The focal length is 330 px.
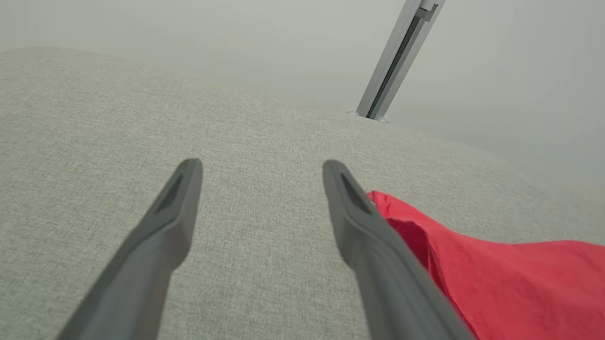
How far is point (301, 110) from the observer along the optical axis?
0.419m

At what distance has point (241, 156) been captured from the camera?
29.3 cm

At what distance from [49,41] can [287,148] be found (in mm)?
692

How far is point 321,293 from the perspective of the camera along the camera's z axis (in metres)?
0.210

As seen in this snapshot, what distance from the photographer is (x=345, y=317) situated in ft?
0.664

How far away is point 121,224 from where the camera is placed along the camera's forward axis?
0.668ft

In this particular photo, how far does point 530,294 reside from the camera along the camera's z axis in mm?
202

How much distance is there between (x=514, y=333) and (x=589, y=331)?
0.047 metres

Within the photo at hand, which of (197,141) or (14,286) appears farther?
(197,141)

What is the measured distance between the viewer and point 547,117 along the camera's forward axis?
2.618 ft

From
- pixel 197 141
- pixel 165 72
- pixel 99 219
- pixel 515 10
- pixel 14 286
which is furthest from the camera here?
pixel 515 10

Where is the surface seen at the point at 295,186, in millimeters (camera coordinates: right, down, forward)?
(-6, 13, 282)

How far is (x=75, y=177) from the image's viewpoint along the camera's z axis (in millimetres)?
221

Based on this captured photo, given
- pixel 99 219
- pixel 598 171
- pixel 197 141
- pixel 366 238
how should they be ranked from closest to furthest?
pixel 366 238, pixel 99 219, pixel 197 141, pixel 598 171

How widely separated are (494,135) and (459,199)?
593 mm

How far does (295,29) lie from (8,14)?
2.075ft

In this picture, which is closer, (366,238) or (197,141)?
(366,238)

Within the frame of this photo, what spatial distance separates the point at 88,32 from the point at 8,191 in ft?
1.984

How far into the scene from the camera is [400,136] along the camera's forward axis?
0.426m

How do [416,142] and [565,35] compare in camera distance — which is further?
[565,35]

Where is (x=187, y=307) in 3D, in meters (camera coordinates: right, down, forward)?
(-0.063, 0.076, 0.178)

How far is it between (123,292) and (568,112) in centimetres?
99.8

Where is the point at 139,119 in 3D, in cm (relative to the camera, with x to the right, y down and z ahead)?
(-15.9, -5.0, 30.0)
